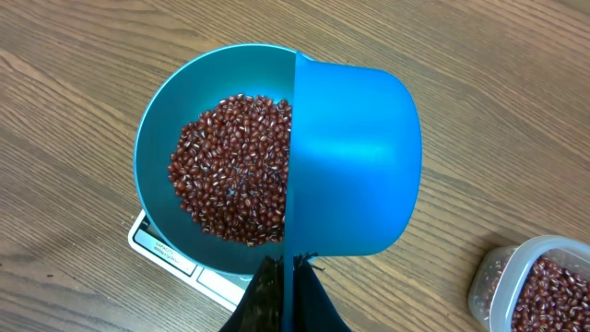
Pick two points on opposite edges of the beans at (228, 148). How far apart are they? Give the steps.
True size ≈ 12.3 cm
Endpoints: (223, 239), (232, 96)
Apparent size = √((232 − 223)² + (239 − 96)²) = 143 px
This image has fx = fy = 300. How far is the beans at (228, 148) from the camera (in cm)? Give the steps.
Depth = focal length × true size / apparent size = 300 × 12.3 / 143 = 25.8 cm
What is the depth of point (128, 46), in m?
0.323
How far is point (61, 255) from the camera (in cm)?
29.3
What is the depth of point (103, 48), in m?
0.322
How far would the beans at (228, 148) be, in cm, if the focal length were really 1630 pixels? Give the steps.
Depth = focal length × true size / apparent size = 1630 × 12.3 / 143 = 140.2 cm
